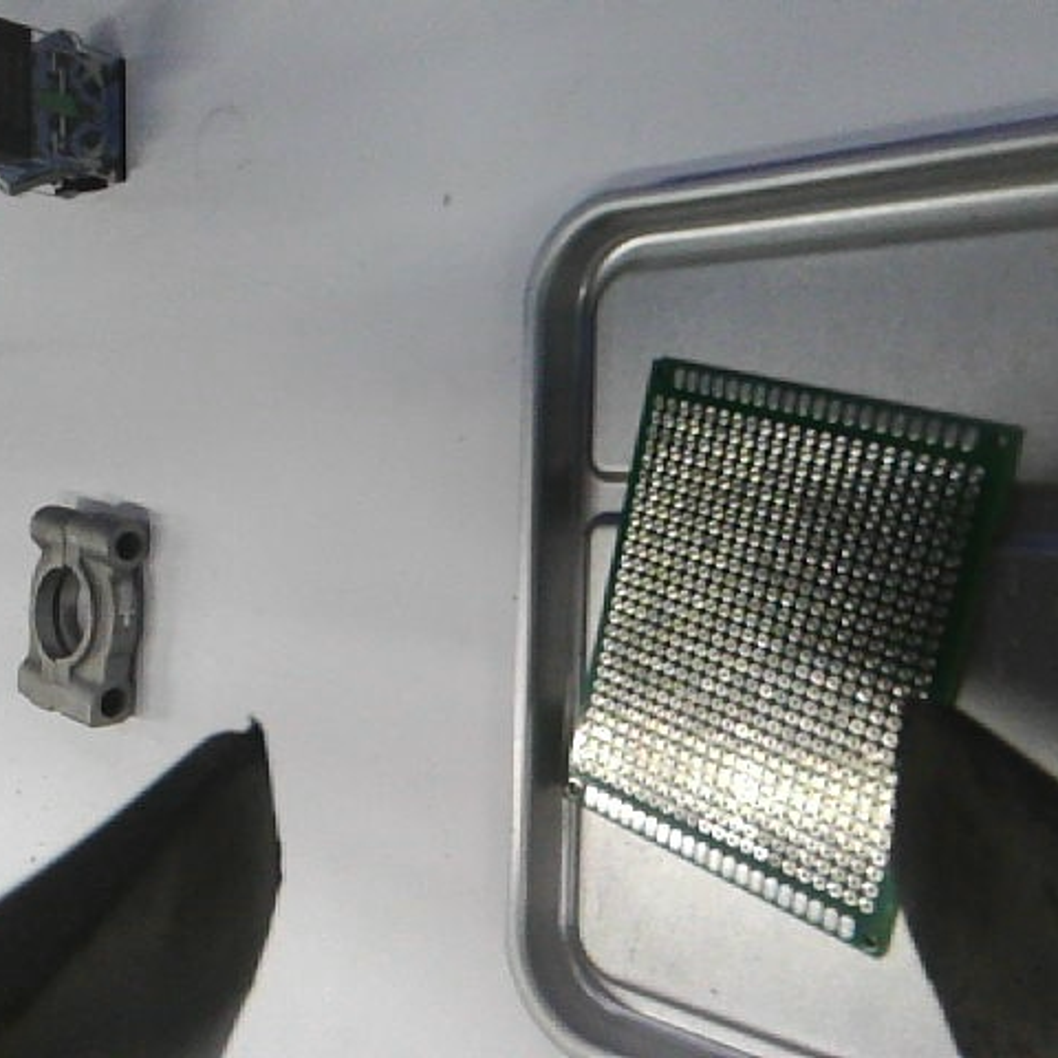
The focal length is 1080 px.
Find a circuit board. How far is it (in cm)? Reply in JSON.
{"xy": [805, 534], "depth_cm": 16.8}
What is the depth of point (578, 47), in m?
0.198
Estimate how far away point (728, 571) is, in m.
0.176
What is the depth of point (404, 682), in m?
0.226
